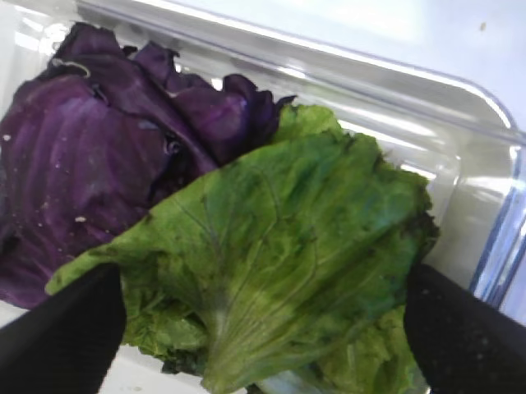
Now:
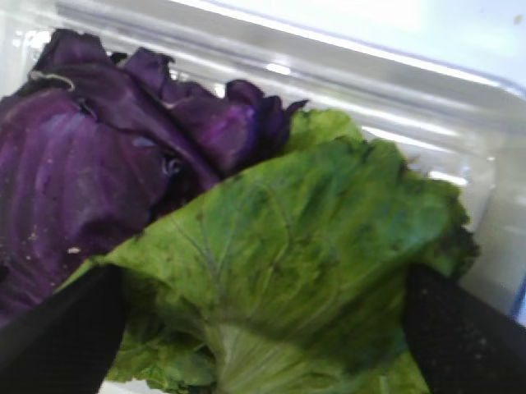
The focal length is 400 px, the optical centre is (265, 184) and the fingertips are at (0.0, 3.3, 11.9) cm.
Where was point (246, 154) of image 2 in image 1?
[239, 140]
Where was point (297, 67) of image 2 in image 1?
[290, 66]
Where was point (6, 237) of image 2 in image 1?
[21, 207]
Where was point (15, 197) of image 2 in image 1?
[30, 171]
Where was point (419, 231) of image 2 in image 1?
[388, 215]
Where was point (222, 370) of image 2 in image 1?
[214, 343]
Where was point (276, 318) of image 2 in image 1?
[262, 289]
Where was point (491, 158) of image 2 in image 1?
[457, 154]
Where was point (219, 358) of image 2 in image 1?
[211, 330]
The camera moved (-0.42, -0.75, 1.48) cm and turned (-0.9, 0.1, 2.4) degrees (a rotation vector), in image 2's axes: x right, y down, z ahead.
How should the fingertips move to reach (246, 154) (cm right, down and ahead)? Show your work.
Same point in image 1: (239, 140)
Lens distortion: small
Without the rotation = (239, 140) rotated by (0.9, -0.1, -2.4) degrees = (236, 135)
Disparity in y = 135 - 154 = -19 px
Pixels from centre = 135 - 184 = -49 px
Depth = (focal length * move down - pixels from centre * move ahead) / disparity = (400 * (-0.75) - (-49) * 1.48) / (-19) = (-300 - (-72.52)) / (-19) = -227.48 / (-19) = 12.0 cm
Right of the camera = (x - centre x) * depth / focal length = (246 - 265) * 12.0 / 400 = -0.6 cm
Down from the camera = (y - centre y) * depth / focal length = (154 - 184) * 12.0 / 400 = -0.9 cm
From the fingertips = (right, down, depth) - fingertips = (-0.6, -0.9, 12.0) - (0.0, 3.3, 11.9) = (-0.6, -4.2, 0.1) cm
If I closed now, would that point be between the fingertips? no
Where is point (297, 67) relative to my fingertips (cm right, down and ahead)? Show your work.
Same point in image 1: (290, 66)
Lens distortion: small
Without the rotation = (290, 66) rotated by (0.9, -0.1, -2.4) degrees = (284, 58)
Disparity in x = 284 - 297 = -13 px
Pixels from centre = 284 - 265 = 19 px
Depth = (focal length * move right - pixels from centre * move ahead) / disparity = (400 * (-0.42) - 19 * 1.48) / (-13) = (-168 - 28.12) / (-13) = -196.12 / (-13) = 15.1 cm
Right of the camera = (x - centre x) * depth / focal length = (297 - 265) * 15.1 / 400 = 1.2 cm
Down from the camera = (y - centre y) * depth / focal length = (67 - 184) * 15.1 / 400 = -4.4 cm
From the fingertips = (right, down, depth) - fingertips = (1.2, -4.4, 15.1) - (0.0, 3.3, 11.9) = (1.2, -7.7, 3.2) cm
If I closed now, would that point be between the fingertips? no
